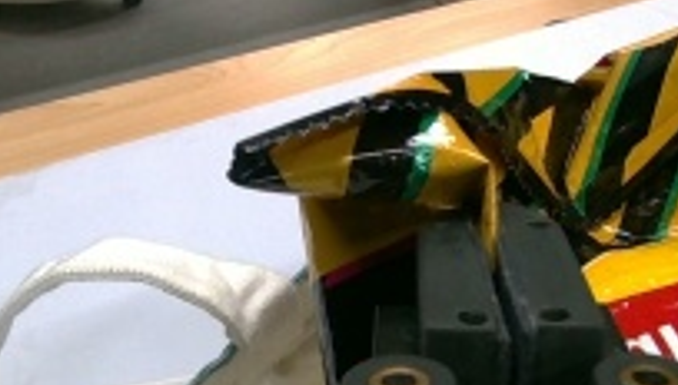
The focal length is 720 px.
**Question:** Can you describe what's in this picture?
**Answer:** A dark gripper is up against shiny yellow, black and green striped packaging on a white surface, with a pale fabric loop to the left and a wooden edge behind.

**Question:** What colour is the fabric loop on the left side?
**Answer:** The fabric loop is white or cream.

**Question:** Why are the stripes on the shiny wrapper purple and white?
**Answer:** They aren't purple and white; the wrapper's stripes are yellow, black and green.

**Question:** Looking at this photo, what's the depth of the point at <221, 87>? Give it in m.
**Answer:** 0.481 metres.

**Question:** Please tell me the depth of the point at <141, 64> as seen from the camera. Give it in m.
**Answer:** 1.647 metres.

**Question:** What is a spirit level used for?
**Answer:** A spirit level is used to check whether a surface is perfectly horizontal or vertical.

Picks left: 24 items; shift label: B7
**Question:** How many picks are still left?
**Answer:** There are 24 items left to pick.

**Question:** From the camera's point of view, which is nearer: the point at <420, 230> or the tote handle at pixel <114, 260>?
**Answer:** The point at <420, 230>.

**Question:** How far off is the point at <71, 131> from whoever took this picture? Give it in m.
**Answer:** 0.447 metres.

